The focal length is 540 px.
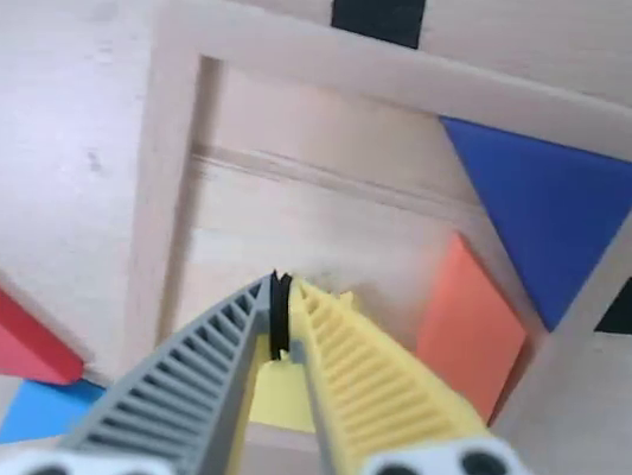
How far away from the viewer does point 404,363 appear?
9.9 centimetres

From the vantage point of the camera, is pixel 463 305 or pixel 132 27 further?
pixel 463 305

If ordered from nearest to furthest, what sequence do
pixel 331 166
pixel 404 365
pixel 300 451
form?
1. pixel 404 365
2. pixel 331 166
3. pixel 300 451

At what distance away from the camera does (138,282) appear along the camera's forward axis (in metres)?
0.147

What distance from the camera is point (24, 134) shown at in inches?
5.00

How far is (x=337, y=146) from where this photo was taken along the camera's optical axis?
0.123 meters

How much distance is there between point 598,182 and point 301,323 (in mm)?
73

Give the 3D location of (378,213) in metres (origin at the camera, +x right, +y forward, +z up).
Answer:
(0.015, 0.132, 0.006)

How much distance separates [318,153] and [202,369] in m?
0.055

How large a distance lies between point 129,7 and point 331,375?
0.085 metres

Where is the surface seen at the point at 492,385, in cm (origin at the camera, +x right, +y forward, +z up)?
(5.0, 15.8, -4.2)

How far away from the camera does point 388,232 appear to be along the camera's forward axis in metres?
0.135

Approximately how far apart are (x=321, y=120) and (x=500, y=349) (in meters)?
0.081

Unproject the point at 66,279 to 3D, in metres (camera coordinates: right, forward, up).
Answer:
(-0.068, 0.148, -0.011)

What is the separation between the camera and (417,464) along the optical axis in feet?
0.246

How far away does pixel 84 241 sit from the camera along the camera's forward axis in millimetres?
142

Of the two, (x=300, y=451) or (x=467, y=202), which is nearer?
(x=467, y=202)

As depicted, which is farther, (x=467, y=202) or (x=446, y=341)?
(x=446, y=341)

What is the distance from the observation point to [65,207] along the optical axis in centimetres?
13.6

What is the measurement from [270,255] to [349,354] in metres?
0.044

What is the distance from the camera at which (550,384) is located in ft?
0.533

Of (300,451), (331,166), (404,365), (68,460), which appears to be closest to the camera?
(68,460)
